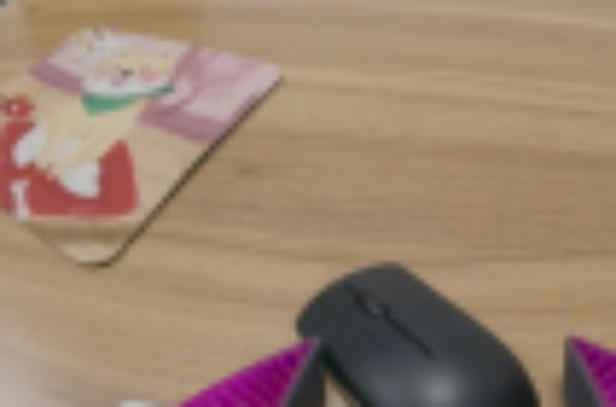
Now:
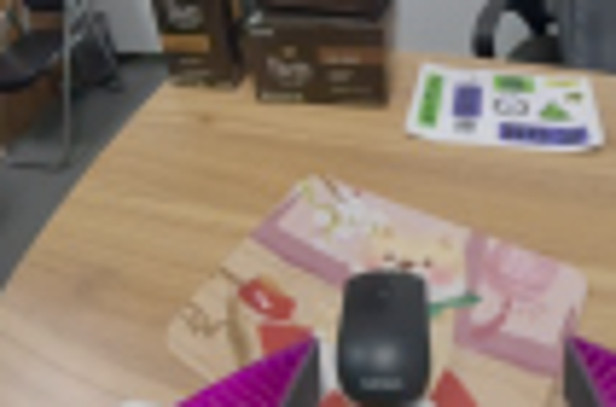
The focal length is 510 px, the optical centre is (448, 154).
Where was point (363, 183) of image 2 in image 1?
[122, 26]
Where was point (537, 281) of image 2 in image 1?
[233, 75]
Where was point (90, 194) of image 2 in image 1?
out of view
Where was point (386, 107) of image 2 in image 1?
out of view
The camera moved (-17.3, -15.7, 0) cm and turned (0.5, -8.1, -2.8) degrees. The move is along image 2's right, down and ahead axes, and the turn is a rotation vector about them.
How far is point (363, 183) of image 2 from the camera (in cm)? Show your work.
Same point in image 1: (122, 26)
Lens distortion: too large to triangulate
Estimated depth: about 45.0 cm
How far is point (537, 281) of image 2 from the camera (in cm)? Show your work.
Same point in image 1: (233, 75)
Lens distortion: too large to triangulate
Estimated depth: about 37.0 cm
